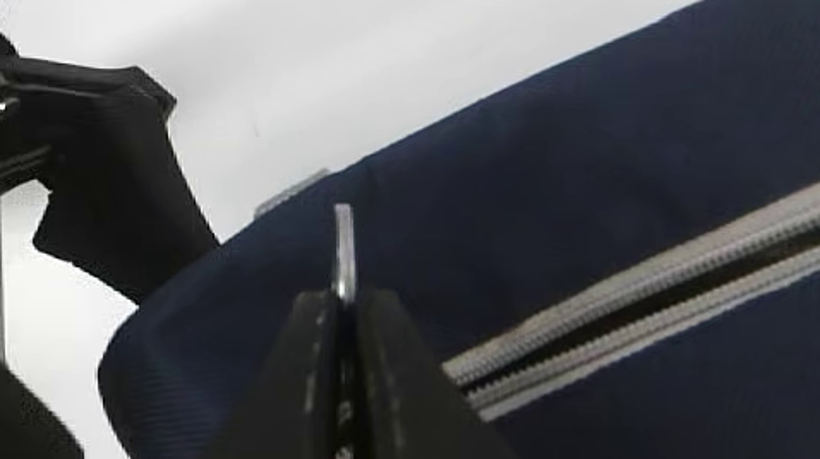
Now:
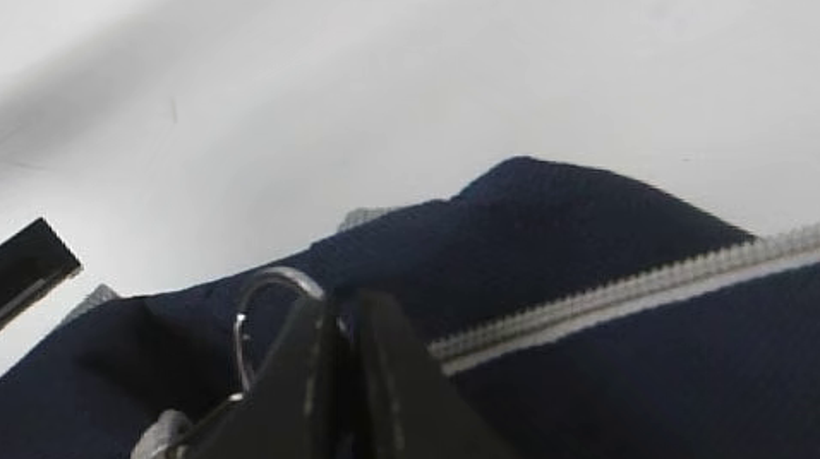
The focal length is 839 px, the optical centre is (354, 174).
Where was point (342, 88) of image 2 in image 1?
[439, 103]
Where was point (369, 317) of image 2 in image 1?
on the gripper
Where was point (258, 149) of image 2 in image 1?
[357, 155]
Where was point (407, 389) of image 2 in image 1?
on the gripper
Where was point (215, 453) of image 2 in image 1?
on the gripper
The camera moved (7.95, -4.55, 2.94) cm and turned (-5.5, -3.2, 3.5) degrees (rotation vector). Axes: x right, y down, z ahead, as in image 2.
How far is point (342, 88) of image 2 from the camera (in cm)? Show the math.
Match in image 1: (439, 103)
Lens distortion: small
Without the rotation = (439, 103) rotated by (5.5, 3.2, -3.5) degrees = (481, 14)
Parallax in x = 481 − 342 = 139 px
Pixels from centre = 481 − 354 = 127 px
Depth = (focal length × move right − pixels from centre × move ahead) ÷ parallax = (839 × 7.95 − 127 × 2.94) ÷ 139 = (6670.05 − 373.38) ÷ 139 = 6296.67 ÷ 139 = 45.3 cm
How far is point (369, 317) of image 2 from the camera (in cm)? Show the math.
Match in image 1: it moves with the camera, so can't triangulate
Depth by eye ≈ 10.7 cm
